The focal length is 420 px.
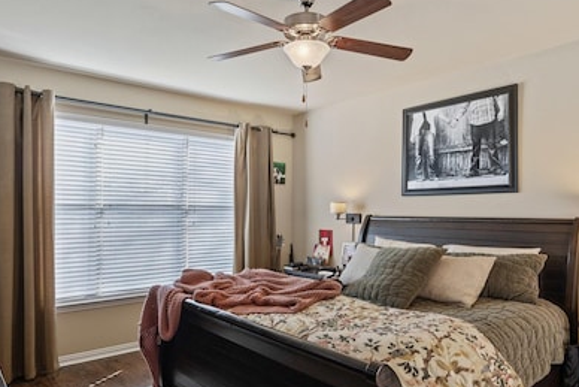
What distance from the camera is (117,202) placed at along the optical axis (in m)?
4.19

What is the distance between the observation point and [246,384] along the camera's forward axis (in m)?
2.16

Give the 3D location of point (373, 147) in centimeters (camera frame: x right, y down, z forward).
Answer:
(89, -47, 444)

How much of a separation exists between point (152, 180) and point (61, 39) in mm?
1584

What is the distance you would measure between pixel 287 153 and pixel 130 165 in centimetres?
192

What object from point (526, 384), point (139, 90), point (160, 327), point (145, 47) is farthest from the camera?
point (139, 90)

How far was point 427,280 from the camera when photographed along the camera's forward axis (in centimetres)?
272

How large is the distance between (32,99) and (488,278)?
3838 millimetres

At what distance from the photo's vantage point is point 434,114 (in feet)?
12.6

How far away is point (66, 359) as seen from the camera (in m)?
3.82

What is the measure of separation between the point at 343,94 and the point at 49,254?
3.14m

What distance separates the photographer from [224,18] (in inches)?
109

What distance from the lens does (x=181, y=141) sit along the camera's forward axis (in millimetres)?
4625

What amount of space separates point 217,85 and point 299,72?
879 mm

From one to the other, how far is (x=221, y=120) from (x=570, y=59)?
10.8 feet

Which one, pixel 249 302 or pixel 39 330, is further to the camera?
pixel 39 330

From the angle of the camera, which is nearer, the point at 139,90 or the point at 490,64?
the point at 490,64

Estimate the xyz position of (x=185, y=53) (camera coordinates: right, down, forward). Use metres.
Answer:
(-0.78, -1.06, 3.37)

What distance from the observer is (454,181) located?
3.65 m

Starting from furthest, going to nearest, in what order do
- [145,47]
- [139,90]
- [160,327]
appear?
[139,90], [145,47], [160,327]

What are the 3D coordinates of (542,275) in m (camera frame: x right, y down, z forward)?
(1.82, 0.59, 2.94)

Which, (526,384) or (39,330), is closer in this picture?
(526,384)

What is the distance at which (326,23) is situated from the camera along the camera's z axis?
2133mm
